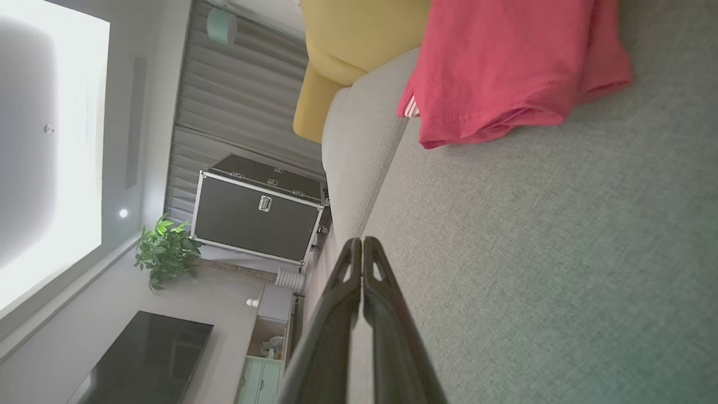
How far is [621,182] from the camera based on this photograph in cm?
11.4

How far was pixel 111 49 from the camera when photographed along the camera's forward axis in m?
2.360

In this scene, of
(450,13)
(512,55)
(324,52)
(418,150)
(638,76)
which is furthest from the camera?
(324,52)

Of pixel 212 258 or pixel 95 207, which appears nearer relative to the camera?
pixel 95 207

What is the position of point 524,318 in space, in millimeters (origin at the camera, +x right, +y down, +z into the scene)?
(84, 48, 139)

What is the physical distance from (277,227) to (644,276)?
2864 millimetres

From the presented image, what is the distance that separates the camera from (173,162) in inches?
138.24

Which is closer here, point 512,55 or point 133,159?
point 512,55

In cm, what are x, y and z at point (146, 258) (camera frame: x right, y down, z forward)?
(-242.5, 38.9, 309.6)

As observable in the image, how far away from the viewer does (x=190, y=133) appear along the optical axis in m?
3.390

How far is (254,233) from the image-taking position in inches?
110.23

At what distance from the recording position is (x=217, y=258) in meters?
3.592

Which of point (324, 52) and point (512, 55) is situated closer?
point (512, 55)

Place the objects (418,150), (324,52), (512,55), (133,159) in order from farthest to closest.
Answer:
(133,159), (324,52), (418,150), (512,55)

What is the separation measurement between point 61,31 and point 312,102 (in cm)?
196.1

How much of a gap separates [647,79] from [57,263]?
3.884 meters

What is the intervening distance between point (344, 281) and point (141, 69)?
3.980 meters

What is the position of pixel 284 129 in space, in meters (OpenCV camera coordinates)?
(-0.947, -1.204, 3.494)

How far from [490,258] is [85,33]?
3.411 m

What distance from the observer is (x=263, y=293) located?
120.49 inches

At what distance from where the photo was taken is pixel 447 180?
23.2cm

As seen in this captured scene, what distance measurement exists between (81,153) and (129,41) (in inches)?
46.11

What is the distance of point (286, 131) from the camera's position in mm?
3502
